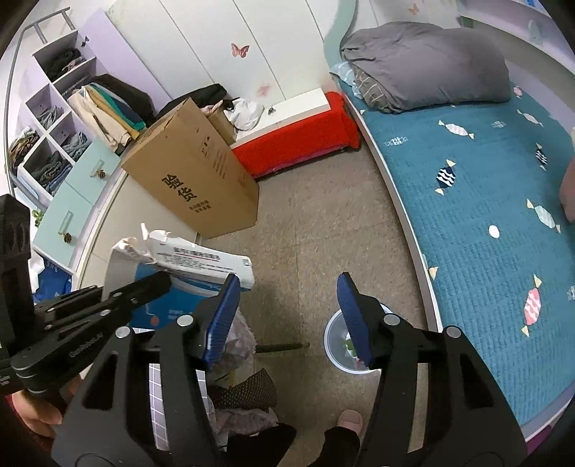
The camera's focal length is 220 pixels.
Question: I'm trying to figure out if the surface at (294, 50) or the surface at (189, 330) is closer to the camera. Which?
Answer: The surface at (189, 330)

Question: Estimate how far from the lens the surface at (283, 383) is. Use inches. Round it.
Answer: 32 inches

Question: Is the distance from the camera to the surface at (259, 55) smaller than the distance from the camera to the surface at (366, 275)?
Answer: Nope

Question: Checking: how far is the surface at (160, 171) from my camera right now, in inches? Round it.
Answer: 39 inches

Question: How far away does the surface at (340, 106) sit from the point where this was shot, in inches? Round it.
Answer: 47 inches

